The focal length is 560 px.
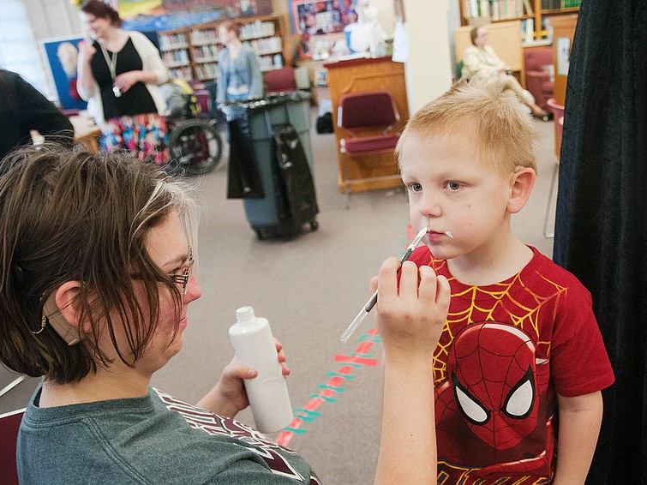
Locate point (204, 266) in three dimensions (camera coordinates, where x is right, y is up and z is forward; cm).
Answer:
(-84, -17, 396)

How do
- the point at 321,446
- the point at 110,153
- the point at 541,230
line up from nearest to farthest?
the point at 110,153 < the point at 321,446 < the point at 541,230

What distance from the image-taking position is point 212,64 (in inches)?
456

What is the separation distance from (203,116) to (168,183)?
9124 mm

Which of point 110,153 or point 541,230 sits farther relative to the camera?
point 541,230

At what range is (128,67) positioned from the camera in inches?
146

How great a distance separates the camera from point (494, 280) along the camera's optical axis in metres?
0.94

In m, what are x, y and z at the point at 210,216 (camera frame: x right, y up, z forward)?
(-1.05, 0.24, 5.21)

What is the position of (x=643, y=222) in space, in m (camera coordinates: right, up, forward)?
(0.56, 0.04, 0.98)

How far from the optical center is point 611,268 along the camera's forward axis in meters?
1.06

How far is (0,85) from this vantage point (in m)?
2.03

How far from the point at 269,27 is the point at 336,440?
10.9 m

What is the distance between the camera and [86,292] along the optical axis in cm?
69

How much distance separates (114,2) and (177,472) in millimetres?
11896

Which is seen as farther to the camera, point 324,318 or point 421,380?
point 324,318

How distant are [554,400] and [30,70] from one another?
1092 cm

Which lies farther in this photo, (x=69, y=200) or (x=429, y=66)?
(x=429, y=66)

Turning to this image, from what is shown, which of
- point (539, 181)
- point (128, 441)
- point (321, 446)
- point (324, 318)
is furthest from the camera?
point (539, 181)

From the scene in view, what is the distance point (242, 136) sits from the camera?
386 centimetres

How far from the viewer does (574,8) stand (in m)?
8.07

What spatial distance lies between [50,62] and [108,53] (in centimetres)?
332

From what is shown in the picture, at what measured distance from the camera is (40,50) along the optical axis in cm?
991

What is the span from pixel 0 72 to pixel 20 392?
1362 mm
